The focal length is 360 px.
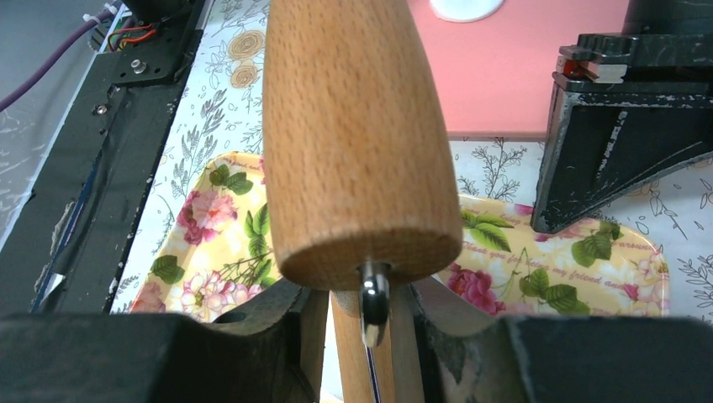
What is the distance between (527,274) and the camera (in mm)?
207

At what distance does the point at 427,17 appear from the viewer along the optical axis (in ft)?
1.01

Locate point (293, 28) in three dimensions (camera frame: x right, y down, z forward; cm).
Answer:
(-1.4, -3.8, 7.8)

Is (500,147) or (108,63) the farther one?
(108,63)

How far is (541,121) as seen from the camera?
0.24 m

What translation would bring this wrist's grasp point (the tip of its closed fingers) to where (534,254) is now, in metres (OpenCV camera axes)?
(0.102, 0.010, 0.061)

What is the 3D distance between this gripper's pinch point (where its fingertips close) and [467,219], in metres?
0.10

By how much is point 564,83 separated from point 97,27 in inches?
19.38

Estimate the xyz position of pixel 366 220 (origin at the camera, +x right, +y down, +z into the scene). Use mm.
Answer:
(1, 3, 64)

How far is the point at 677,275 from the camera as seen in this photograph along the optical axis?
19.4cm

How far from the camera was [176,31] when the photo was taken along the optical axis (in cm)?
36.5

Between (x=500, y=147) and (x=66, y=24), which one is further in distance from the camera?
(x=66, y=24)

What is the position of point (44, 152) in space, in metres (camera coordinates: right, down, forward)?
(-0.299, -0.051, 0.341)

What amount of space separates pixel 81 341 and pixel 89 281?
0.30m

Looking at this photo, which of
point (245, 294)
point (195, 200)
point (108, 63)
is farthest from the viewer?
point (108, 63)

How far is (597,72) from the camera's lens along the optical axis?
0.14 m

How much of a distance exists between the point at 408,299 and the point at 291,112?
0.05m

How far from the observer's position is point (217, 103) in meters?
0.32

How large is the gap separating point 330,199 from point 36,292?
328mm

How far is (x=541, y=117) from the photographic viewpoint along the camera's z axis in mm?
247

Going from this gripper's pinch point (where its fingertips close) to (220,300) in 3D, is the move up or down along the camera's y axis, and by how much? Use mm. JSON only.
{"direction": "down", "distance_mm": 45}

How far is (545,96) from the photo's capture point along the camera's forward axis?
0.25 meters

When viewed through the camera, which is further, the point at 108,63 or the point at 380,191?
the point at 108,63

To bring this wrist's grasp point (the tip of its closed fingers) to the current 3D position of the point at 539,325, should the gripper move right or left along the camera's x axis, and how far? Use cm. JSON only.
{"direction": "right", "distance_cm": 1.7}

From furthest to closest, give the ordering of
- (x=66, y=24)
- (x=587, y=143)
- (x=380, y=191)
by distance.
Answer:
1. (x=66, y=24)
2. (x=587, y=143)
3. (x=380, y=191)

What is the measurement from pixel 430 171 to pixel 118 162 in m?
0.34

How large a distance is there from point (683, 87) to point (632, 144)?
0.101 ft
